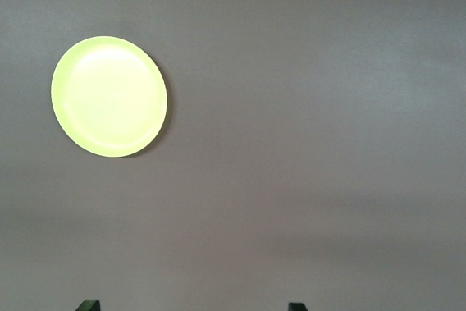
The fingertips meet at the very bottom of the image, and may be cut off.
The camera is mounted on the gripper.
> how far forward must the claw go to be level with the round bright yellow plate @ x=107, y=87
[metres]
~0.37 m.
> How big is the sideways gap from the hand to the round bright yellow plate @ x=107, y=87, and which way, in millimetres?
164 mm to the left.
